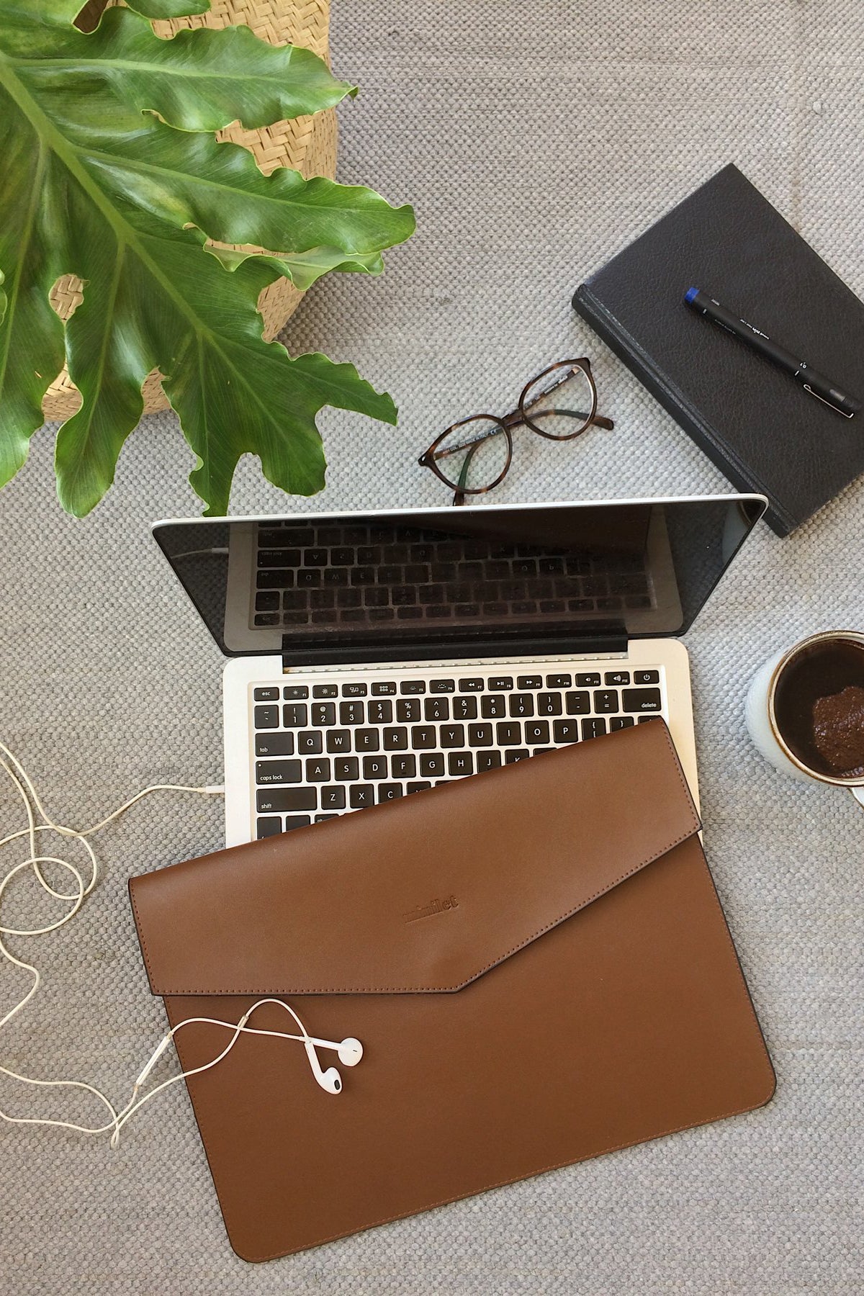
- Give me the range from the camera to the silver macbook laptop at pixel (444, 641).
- 34.9 in.
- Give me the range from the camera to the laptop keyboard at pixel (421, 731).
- 35.3 in.
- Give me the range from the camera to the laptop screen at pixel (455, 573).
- 32.2 in.
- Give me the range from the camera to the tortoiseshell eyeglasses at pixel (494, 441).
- 37.0 in.
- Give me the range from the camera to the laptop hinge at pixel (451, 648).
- 35.1 in.
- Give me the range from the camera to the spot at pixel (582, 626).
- 34.7 in.
